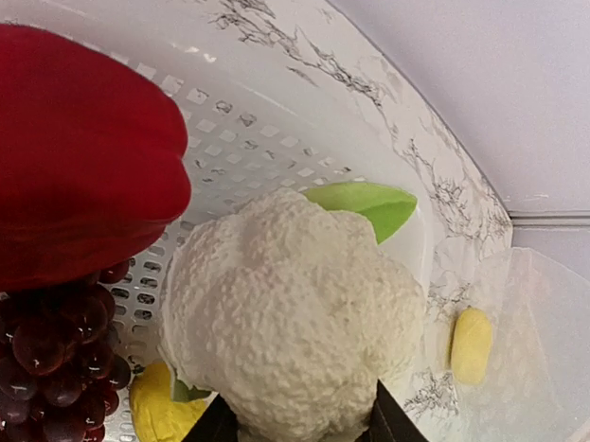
depth to the surface at (403, 146): 33.3 cm.
the surface at (94, 364) z-depth: 11.2 cm.
depth to the surface at (422, 161): 35.6 cm.
farther from viewpoint the surface at (300, 339) vs the surface at (438, 162): The surface at (438, 162).
the surface at (142, 8) distance from viewpoint: 7.4 cm.
the surface at (370, 321) depth value: 7.4 cm.
